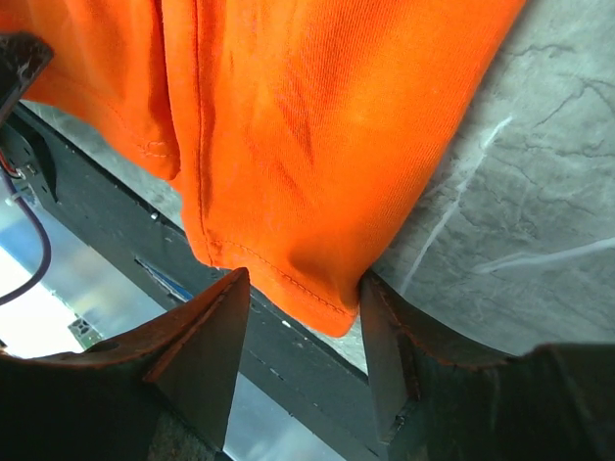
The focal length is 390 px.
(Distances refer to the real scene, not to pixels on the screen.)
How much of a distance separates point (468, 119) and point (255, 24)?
6.1 cm

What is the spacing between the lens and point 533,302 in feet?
0.364

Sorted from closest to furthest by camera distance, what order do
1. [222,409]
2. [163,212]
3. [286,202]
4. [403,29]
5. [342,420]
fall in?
[403,29]
[222,409]
[286,202]
[163,212]
[342,420]

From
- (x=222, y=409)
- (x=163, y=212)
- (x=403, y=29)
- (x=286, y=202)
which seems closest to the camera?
(x=403, y=29)

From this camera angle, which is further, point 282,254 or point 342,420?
point 342,420

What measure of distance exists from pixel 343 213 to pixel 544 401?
9.0 cm

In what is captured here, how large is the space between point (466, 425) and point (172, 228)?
20.9 cm

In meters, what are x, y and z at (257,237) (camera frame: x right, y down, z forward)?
(-0.020, 0.003, 0.156)

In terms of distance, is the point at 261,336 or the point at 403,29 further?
the point at 261,336

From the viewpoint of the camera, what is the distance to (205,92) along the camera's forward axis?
125mm

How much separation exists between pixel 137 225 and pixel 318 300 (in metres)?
0.158

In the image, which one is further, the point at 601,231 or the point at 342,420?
the point at 342,420

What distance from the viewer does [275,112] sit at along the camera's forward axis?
113 millimetres

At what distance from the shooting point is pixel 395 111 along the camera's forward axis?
0.093 meters

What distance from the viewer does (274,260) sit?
0.157m

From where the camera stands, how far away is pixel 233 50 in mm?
112

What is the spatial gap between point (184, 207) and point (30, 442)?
0.130m

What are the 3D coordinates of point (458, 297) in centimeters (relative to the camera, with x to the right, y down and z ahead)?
(5.1, 2.2, 12.7)

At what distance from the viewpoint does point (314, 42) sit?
91 mm

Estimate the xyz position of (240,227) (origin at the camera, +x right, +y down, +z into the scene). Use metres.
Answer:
(-0.027, -0.001, 0.158)

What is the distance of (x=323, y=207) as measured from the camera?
0.410 feet

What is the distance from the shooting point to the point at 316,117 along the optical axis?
0.107m
